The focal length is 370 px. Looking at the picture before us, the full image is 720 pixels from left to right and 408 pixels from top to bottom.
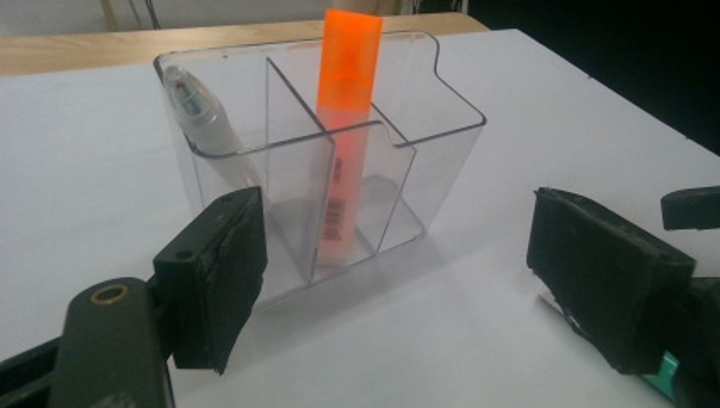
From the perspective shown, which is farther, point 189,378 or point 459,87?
point 459,87

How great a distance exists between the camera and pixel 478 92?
370 mm

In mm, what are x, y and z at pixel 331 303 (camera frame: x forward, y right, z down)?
(187, -13, 51)

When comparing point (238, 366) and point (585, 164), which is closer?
point (238, 366)

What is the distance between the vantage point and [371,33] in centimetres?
14.9

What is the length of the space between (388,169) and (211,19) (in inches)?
80.56

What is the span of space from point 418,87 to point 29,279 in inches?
8.20

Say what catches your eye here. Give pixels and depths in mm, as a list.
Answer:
- white pen (208, 119): 86 mm
- organiser (323, 153): 122 mm

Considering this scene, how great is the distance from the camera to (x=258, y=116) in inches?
6.61

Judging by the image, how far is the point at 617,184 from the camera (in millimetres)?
305

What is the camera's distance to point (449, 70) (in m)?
0.39

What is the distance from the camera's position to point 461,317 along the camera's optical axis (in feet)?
0.64

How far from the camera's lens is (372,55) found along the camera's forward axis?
0.501 ft

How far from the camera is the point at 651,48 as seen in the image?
0.70 meters

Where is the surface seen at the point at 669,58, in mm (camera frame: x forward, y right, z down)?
(670, 573, -265)

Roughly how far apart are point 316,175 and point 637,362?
9.8 centimetres

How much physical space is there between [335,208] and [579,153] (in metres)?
0.28

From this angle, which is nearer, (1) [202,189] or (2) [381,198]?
(1) [202,189]
